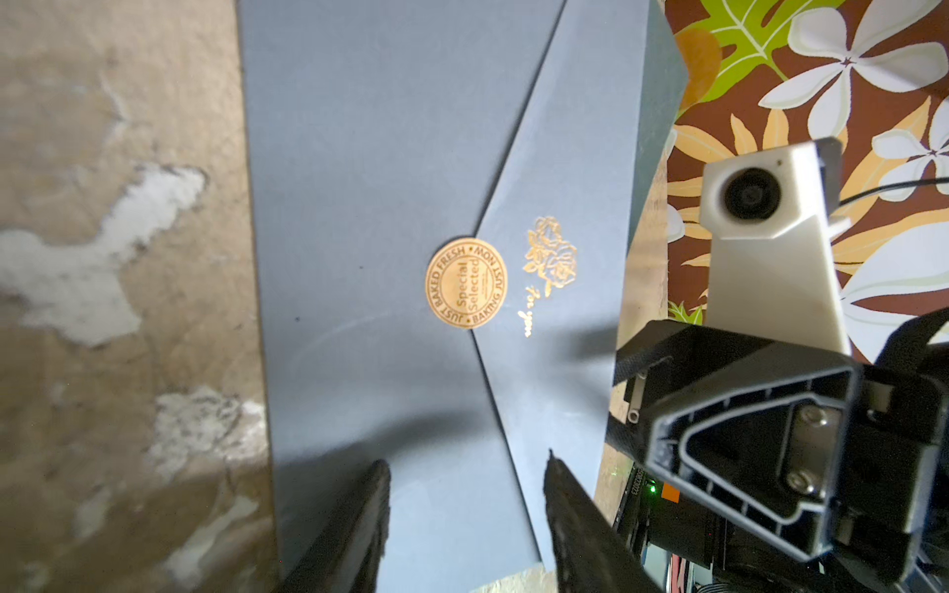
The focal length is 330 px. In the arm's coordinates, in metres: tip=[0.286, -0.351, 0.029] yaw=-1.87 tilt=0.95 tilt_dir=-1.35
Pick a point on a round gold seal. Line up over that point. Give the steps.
Round gold seal: pixel (466, 278)
Spot straight below the gripper: (429, 458)
Offset right in the image ≈ 0.008 m
Offset up in the image ≈ 0.054 m
Image right, in the arm's axes = (cos(yaw), sin(yaw)) = (cos(-1.87), sin(-1.87)) = (-0.295, -0.956)
Image up, in the arm's axes = (-sin(yaw), cos(yaw)) = (0.956, -0.295)
Move = offset right × image right + offset up × image up = 0.008 × (-0.295, -0.956) + 0.054 × (0.956, -0.295) = (0.049, -0.024) m
New position = tip + move = (0.286, -0.351) + (0.049, -0.024) = (0.335, -0.375) m
Distance to move = √(0.049² + (-0.024)²) = 0.055 m
Lined up before moving (within 0.02 m)? 0.055 ≥ 0.02, so no
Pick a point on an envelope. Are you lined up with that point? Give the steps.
Envelope: pixel (443, 122)
Spot straight below the gripper: (429, 458)
Offset right in the image ≈ -0.004 m
Offset up in the image ≈ 0.094 m
Image right, in the arm's axes = (cos(yaw), sin(yaw)) = (cos(-1.87), sin(-1.87)) = (-0.295, -0.956)
Image up, in the arm's axes = (-sin(yaw), cos(yaw)) = (0.956, -0.295)
Move = offset right × image right + offset up × image up = -0.004 × (-0.295, -0.956) + 0.094 × (0.956, -0.295) = (0.091, -0.024) m
New position = tip + move = (0.286, -0.351) + (0.091, -0.024) = (0.377, -0.375) m
Distance to move = √(0.091² + (-0.024)²) = 0.094 m
Lined up (within 0.02 m)? 0.094 ≥ 0.02, so no
